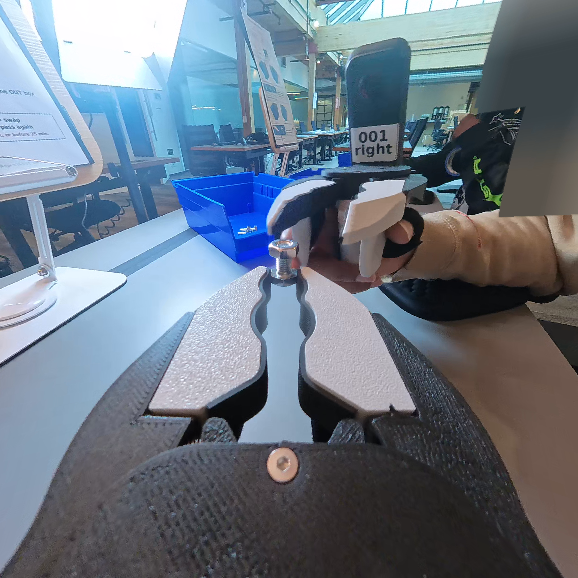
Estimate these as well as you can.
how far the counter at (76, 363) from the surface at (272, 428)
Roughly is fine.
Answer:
21 centimetres
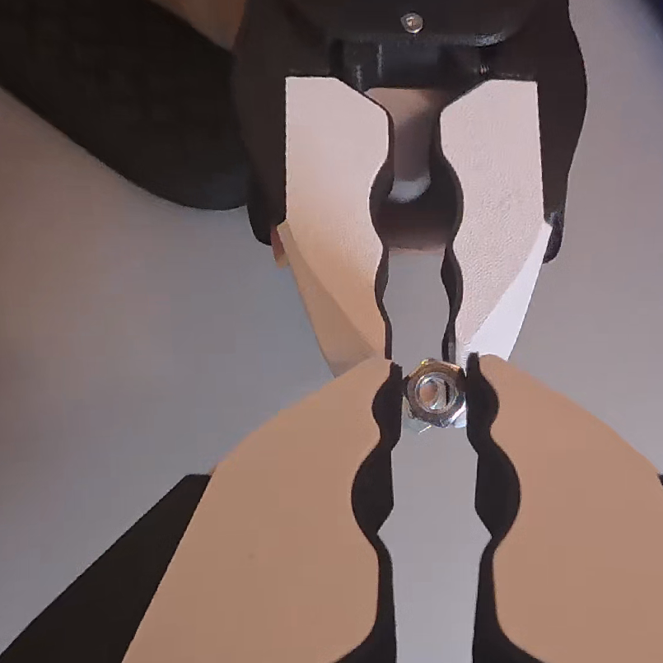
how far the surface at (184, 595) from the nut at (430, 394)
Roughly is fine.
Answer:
8 centimetres
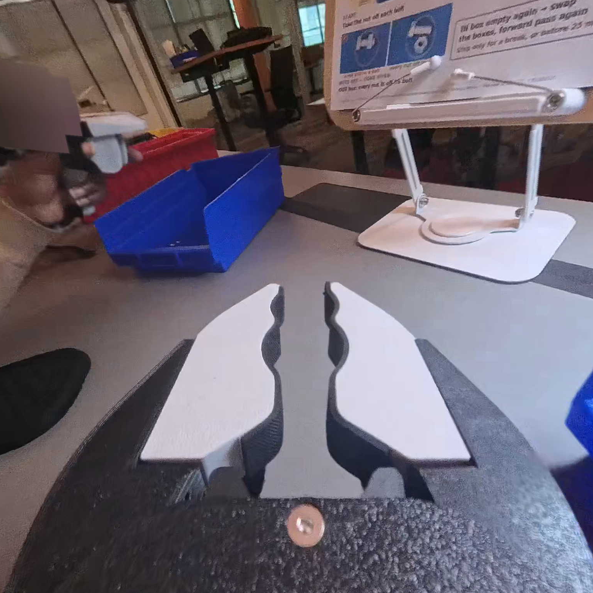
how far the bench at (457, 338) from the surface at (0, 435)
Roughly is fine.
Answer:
43 centimetres
